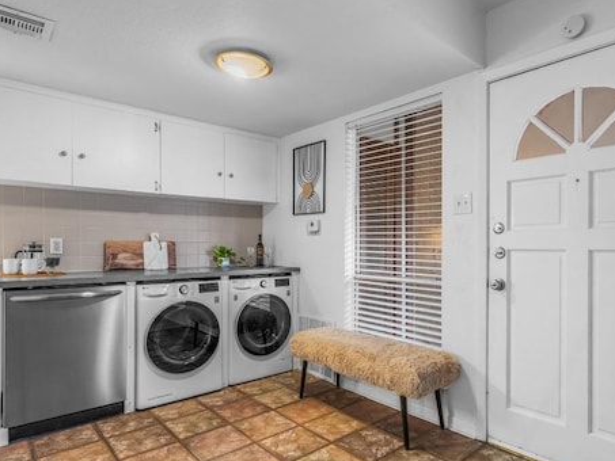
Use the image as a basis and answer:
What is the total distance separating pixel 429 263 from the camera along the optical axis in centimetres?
264

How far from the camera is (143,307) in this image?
9.70 feet

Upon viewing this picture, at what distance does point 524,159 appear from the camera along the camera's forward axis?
83.1 inches

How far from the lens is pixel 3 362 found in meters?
2.50

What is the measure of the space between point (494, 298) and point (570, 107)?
108cm

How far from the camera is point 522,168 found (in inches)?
83.4

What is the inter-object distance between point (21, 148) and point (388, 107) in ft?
7.98

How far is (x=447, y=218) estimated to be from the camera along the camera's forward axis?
98.2 inches

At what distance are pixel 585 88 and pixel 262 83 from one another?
6.12 feet

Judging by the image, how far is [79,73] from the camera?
2684mm

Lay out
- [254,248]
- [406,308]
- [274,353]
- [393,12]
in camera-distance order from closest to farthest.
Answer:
[393,12], [406,308], [274,353], [254,248]

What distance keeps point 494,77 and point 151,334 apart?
276 centimetres

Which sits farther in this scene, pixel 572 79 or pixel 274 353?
pixel 274 353

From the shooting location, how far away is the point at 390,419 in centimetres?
259

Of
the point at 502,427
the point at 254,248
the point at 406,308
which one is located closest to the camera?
the point at 502,427

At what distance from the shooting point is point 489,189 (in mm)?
2269

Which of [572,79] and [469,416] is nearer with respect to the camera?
[572,79]

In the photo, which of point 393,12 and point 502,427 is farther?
point 502,427

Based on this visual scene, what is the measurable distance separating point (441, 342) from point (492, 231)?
782 mm

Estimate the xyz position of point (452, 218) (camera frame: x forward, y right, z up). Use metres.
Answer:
(2.46, 0.90, 0.07)

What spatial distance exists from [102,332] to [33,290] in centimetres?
46

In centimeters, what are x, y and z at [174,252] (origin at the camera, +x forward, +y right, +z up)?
(375, -114, -20)

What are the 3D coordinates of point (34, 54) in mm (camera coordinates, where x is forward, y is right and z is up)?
(2447, -1463, 950)
